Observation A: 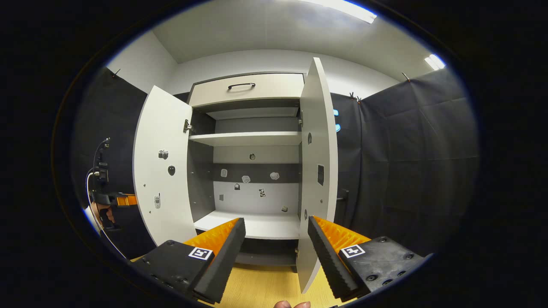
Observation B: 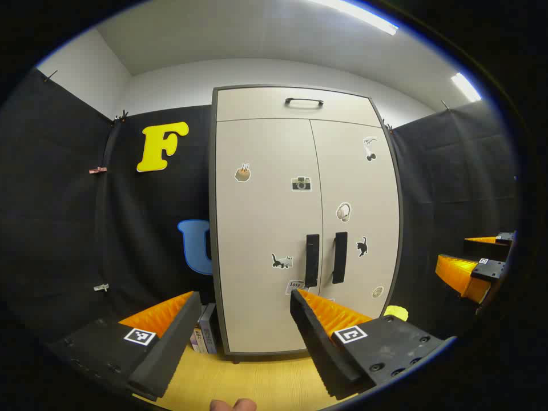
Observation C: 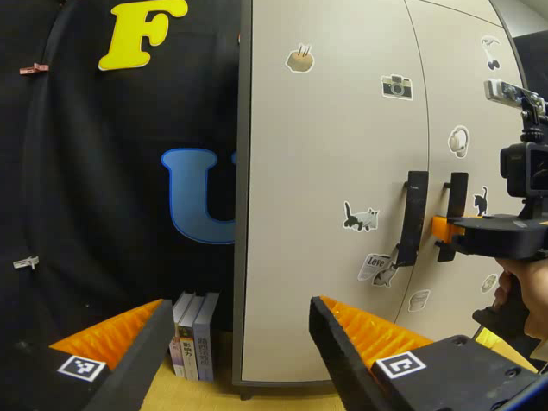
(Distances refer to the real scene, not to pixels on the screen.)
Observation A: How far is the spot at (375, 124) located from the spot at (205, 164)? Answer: They're about 129.9 cm apart.
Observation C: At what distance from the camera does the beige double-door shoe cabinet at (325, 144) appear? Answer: 35.0 cm, roughly.
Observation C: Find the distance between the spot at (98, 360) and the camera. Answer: Looks like 7.6 cm.
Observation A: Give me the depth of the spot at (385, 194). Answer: It's 73.1 cm away.
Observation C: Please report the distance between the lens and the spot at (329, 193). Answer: 36.5 cm, roughly.
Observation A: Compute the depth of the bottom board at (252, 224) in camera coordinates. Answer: Depth: 58.8 cm.
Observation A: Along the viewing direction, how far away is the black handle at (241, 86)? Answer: 50.7 cm or so.
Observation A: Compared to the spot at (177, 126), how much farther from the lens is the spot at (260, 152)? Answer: That's about 37.8 cm.
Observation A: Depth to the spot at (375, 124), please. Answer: Its depth is about 89.8 cm.
